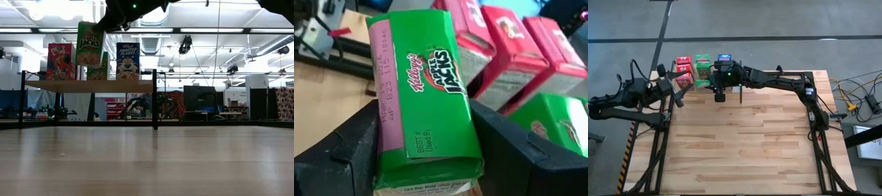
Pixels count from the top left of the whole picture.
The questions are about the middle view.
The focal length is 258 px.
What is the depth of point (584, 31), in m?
3.48
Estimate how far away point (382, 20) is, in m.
0.11
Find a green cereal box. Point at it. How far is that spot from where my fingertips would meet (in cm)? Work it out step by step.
Where the fingertips would meet: at (429, 112), depth ≈ 10.9 cm
Green cereal box: at (422, 114), depth ≈ 8.5 cm
Ahead = object depth - fingertip depth = 8.5 - 10.9 = -2.4 cm
Right of the fingertips ≈ -0.4 cm
Down from the fingertips ≈ -0.3 cm
Distance = sqrt(ahead^2 + right^2 + down^2) = sqrt((-2.4)^2 + (-0.4)^2 + (-0.3)^2) = 2.5 cm
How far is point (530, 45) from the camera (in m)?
0.22
